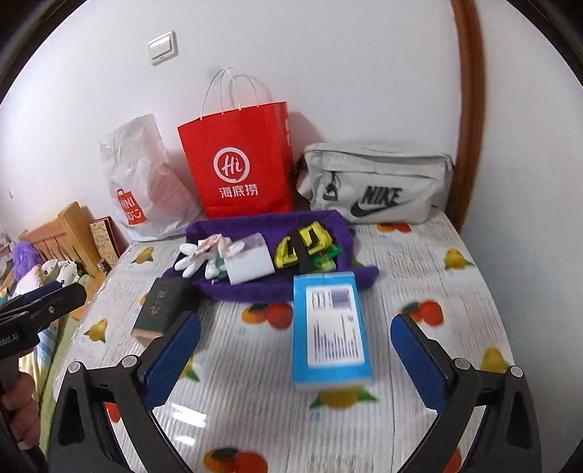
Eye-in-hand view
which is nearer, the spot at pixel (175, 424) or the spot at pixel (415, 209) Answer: the spot at pixel (175, 424)
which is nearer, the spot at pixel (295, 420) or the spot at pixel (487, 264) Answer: the spot at pixel (295, 420)
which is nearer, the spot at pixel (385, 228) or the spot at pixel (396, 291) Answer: the spot at pixel (396, 291)
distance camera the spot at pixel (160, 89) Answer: 459 mm
